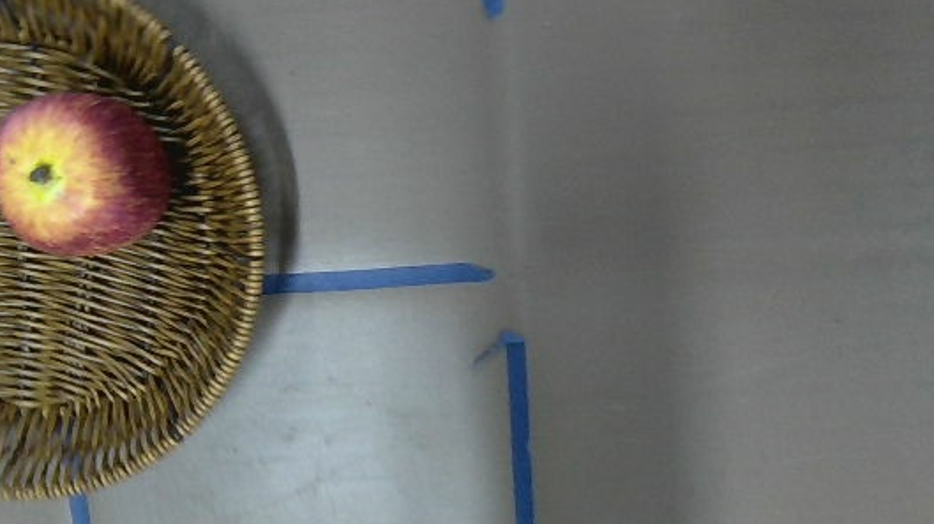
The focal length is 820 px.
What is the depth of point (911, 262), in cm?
40.2
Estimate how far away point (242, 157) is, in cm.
36.6
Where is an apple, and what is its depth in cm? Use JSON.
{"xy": [80, 168], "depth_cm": 34.7}
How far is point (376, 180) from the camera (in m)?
0.403
